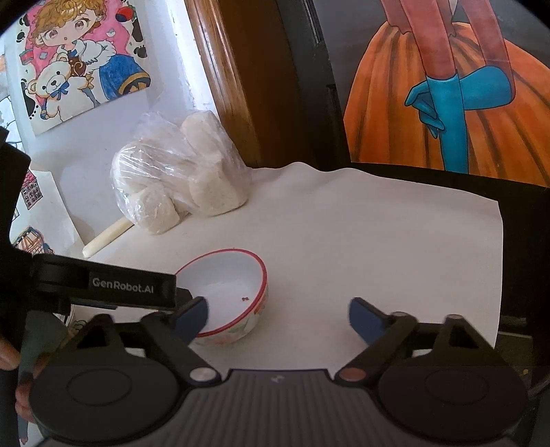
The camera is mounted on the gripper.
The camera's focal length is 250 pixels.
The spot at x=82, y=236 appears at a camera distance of 35.3 centimetres.
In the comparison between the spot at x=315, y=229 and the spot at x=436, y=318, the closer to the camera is the spot at x=436, y=318.
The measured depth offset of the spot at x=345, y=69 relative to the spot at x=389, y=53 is 8.1 centimetres.
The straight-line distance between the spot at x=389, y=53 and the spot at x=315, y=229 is 45.7 centimetres.
